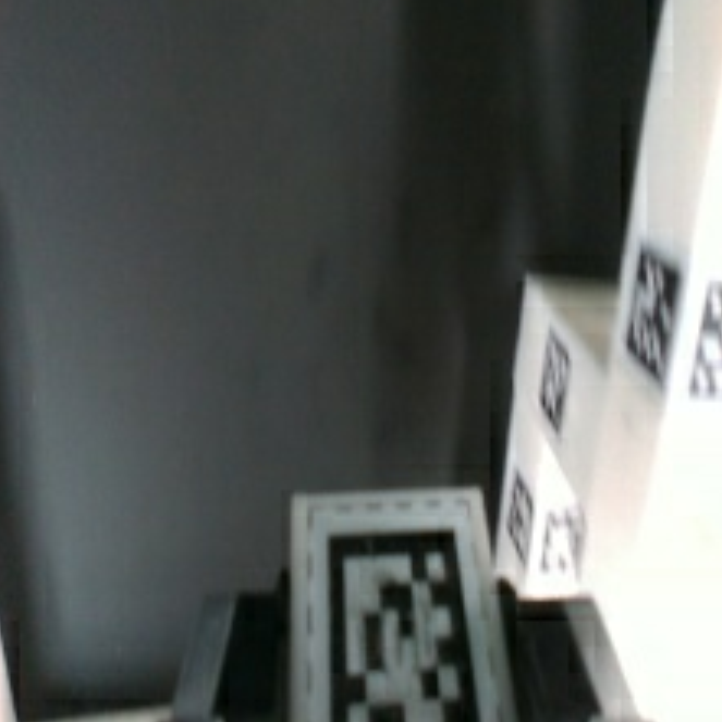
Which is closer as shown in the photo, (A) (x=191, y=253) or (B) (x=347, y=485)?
(A) (x=191, y=253)

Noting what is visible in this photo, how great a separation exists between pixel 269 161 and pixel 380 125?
4.8 centimetres

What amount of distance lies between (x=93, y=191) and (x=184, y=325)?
4.7cm

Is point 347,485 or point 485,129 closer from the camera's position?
point 485,129

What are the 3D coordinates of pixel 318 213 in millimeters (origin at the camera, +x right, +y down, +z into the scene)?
(-18, -36, 223)

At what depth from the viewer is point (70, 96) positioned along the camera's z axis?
0.207m

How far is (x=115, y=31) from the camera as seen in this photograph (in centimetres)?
20.3

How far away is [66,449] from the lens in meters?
0.239

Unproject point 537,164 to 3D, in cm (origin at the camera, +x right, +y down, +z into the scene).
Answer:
(7.7, -4.8, 22.5)

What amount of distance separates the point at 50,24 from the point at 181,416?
0.103 m

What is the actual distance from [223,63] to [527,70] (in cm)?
12.5

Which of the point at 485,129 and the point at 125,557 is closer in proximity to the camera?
the point at 485,129

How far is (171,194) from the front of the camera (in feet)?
0.714

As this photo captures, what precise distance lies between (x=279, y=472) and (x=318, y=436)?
2.2 cm

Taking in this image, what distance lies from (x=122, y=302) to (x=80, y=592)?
9.1 cm

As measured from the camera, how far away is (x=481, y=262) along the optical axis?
23.3cm

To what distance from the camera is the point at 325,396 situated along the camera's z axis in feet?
0.794

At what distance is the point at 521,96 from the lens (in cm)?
21.9

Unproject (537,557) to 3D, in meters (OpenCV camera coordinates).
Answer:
(0.080, 0.050, 0.235)

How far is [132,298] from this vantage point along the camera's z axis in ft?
0.741

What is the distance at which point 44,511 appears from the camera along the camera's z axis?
245mm
